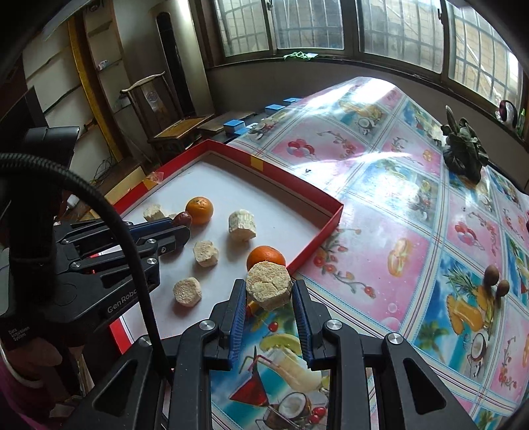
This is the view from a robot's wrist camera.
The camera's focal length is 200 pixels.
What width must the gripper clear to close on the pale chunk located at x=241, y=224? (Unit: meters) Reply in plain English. The width across the pale chunk located at x=241, y=224 works out to 0.027 m.
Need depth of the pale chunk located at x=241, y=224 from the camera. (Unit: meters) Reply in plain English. The estimated depth of the pale chunk located at x=241, y=224 from the camera is 0.197 m.
